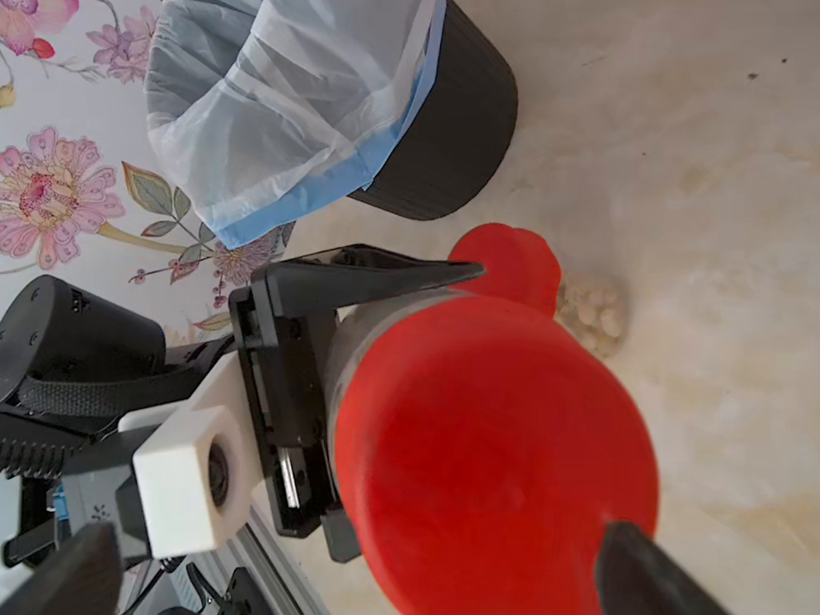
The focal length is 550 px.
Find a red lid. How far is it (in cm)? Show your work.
Position in the image: (493, 439)
Edges: (357, 532), (641, 418)
Size in pixels = √((641 - 357)² + (532 - 418)²) = 306 px
Physical size ≈ 6.1 cm
Distance = focal length · physical size / size in pixels = 550 · 6.1 / 306 = 11.0 cm
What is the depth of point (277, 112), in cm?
37.5
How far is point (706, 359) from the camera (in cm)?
35.3
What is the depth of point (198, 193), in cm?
41.1
